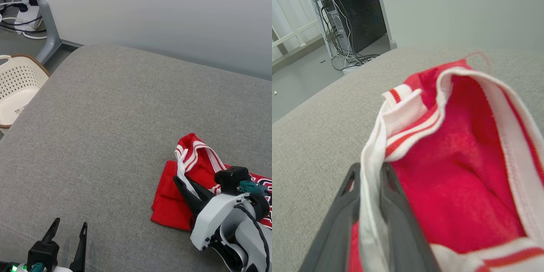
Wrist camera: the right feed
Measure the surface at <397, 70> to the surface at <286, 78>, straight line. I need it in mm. 1662
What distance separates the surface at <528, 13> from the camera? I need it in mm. 531
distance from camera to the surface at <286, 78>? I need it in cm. 155
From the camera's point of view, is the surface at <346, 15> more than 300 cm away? no
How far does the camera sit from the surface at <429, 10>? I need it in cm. 71
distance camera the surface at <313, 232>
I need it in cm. 15
